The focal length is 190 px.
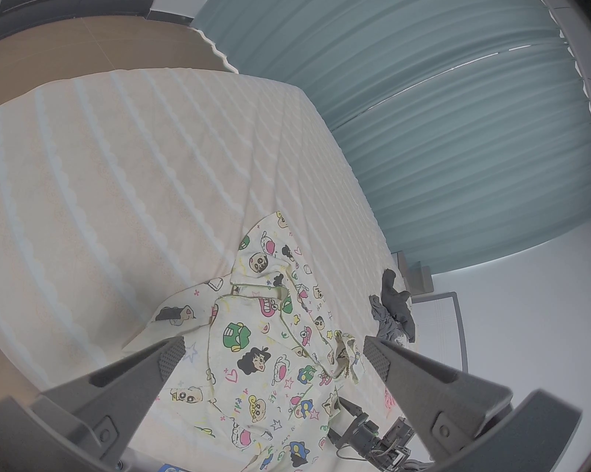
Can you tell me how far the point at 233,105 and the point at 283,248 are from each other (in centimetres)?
41.6

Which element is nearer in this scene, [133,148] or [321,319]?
[133,148]

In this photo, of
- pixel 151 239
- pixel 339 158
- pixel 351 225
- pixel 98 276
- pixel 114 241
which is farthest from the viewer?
pixel 339 158

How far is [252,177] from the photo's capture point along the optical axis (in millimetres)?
415

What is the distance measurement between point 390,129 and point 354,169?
412mm

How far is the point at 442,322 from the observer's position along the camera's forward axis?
4.202 feet

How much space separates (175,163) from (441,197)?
175.6 centimetres

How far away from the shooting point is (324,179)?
2.526 ft

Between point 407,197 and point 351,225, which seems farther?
point 407,197

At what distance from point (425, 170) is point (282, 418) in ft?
5.449

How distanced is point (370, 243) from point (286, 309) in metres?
0.788

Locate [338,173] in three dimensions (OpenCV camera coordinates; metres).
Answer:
(0.220, -0.321, 0.950)

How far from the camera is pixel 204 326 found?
0.227 m

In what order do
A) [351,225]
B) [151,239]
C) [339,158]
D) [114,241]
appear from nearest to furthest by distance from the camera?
[114,241], [151,239], [351,225], [339,158]

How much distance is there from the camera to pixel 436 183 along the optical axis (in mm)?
1296

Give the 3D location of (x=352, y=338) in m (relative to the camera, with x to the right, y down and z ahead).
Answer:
(0.160, 0.275, 0.469)

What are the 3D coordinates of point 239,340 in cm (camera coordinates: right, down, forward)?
(-8.2, 15.9, 25.7)

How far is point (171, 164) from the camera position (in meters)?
0.267

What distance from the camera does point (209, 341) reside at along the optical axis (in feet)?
0.737

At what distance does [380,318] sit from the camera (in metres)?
0.796

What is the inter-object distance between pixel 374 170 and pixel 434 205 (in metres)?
0.586

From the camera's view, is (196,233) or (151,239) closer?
(151,239)

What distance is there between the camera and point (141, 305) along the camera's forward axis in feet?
0.588
